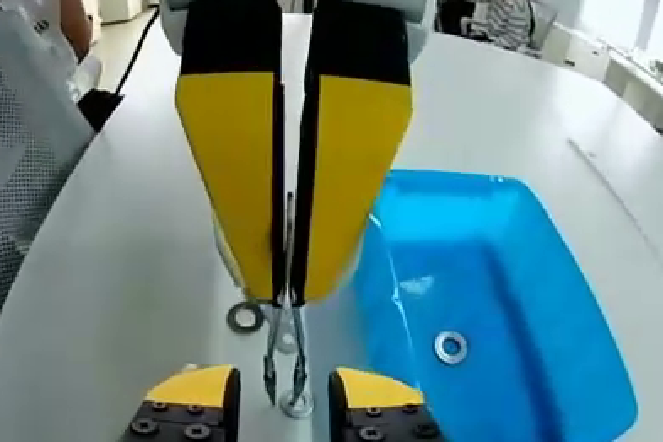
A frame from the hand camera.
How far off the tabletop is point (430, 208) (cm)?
3.0 centimeters

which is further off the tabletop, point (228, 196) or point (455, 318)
Point (228, 196)

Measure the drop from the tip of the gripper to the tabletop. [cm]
3.4 centimeters

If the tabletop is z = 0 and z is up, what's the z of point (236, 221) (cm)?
11.5 centimeters

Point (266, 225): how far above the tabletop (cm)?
11.5 centimeters

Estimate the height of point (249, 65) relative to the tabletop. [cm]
13.8 centimeters

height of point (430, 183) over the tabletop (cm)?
4.8 centimeters

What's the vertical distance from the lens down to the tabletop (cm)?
16.5 centimeters

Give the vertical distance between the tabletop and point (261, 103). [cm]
13.3 centimeters

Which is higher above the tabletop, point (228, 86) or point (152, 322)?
Point (228, 86)

